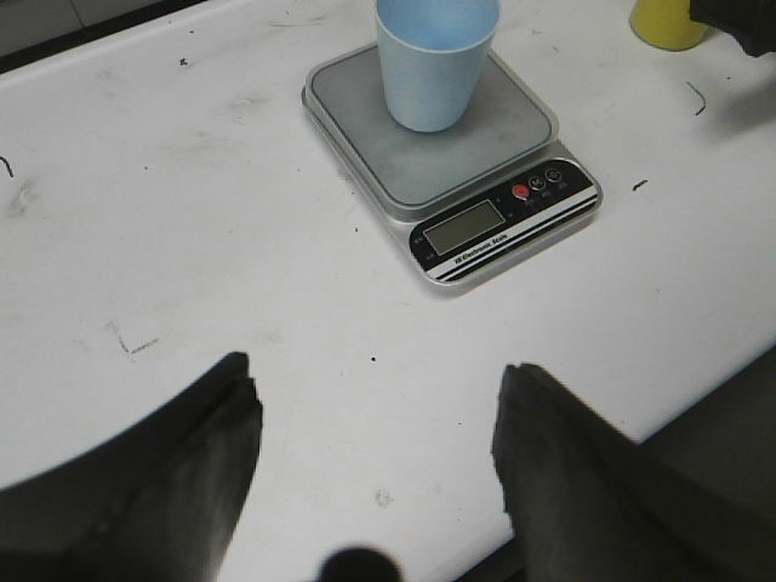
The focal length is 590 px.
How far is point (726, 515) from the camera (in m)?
0.070
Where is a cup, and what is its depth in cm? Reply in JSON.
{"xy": [418, 102], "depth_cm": 38.3}
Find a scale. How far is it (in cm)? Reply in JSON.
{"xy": [478, 194], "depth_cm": 41.3}
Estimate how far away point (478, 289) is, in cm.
39.9
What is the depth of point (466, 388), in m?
0.366
